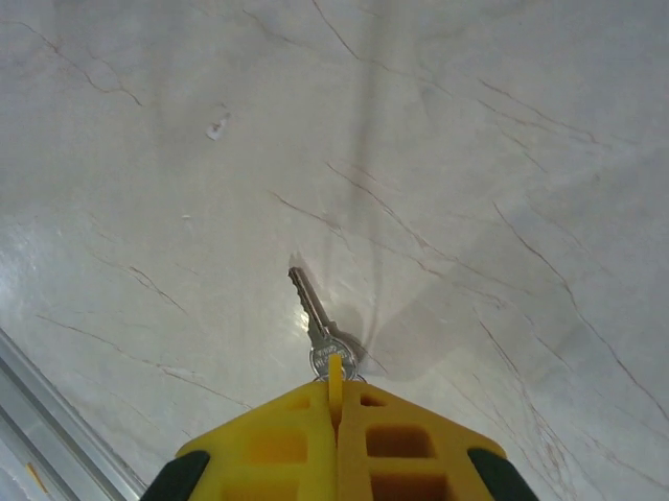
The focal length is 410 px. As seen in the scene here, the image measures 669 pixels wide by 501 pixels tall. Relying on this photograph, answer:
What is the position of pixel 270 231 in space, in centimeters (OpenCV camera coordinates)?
(-2.0, -0.7, 14.1)

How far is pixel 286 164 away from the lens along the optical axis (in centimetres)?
13.4

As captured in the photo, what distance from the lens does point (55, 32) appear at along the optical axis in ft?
0.551

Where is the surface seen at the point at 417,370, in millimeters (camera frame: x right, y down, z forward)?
(27, 36, 127)

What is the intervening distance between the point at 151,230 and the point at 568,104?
14.7 centimetres

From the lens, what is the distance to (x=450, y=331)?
121mm

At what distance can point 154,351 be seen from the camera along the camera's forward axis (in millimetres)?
174

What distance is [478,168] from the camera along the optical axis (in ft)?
0.362

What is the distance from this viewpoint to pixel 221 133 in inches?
5.61

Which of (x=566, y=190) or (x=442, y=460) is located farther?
(x=566, y=190)

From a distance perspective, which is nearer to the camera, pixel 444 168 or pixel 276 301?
pixel 444 168

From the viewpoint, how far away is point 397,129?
118mm

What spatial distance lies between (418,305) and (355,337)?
0.079ft

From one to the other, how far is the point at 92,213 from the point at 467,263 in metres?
0.155

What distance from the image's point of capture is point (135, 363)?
18.0 centimetres

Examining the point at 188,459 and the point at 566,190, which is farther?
the point at 566,190
